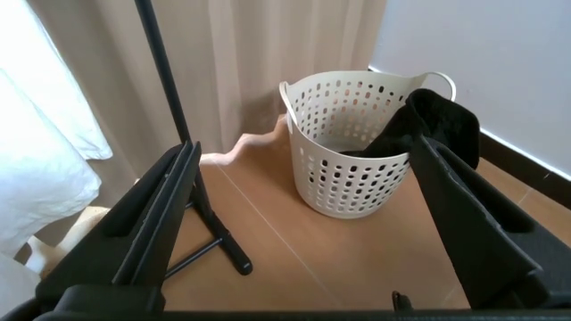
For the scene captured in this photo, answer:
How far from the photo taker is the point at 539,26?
838 mm

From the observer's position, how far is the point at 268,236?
89.6 cm

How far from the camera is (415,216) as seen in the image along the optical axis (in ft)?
3.124

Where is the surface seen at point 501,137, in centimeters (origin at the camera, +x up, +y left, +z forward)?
(8.5, -79.4, 105.2)

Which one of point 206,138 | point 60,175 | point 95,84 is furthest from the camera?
point 206,138

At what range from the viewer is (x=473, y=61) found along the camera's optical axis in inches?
39.90

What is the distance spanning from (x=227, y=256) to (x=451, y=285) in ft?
2.063

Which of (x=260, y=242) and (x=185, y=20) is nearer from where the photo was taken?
(x=185, y=20)

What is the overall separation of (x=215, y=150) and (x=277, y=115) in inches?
11.09

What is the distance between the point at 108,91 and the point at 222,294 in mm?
589

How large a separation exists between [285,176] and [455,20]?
79.4 centimetres

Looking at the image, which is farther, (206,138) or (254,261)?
(206,138)

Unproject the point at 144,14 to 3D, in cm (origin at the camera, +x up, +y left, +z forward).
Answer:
(22.3, 20.9, 44.2)

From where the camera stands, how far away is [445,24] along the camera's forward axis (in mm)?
1029

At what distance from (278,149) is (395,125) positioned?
50.7 cm

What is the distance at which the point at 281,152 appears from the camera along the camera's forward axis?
1.144m

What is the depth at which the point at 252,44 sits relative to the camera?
2.882 ft

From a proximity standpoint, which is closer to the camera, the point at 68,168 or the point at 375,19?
the point at 68,168

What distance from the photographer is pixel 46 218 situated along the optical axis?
571 millimetres

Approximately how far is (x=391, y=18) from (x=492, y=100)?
497mm

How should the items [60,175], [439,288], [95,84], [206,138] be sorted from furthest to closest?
[206,138], [439,288], [95,84], [60,175]

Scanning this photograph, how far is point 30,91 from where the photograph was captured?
481 mm

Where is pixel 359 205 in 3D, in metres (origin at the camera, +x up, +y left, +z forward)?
(-0.128, -0.224, 0.850)
